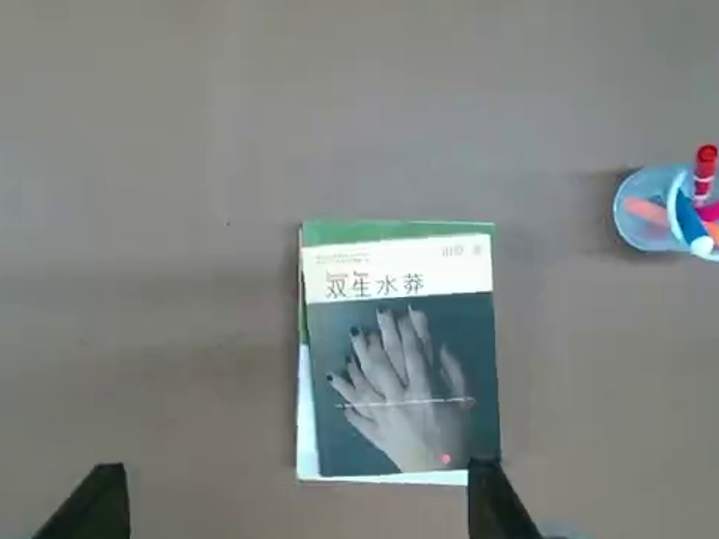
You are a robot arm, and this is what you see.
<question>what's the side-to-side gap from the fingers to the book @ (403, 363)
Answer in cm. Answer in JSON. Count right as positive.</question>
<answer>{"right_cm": 6.8}</answer>
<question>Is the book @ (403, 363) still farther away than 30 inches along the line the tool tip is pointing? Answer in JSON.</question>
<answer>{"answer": false}</answer>
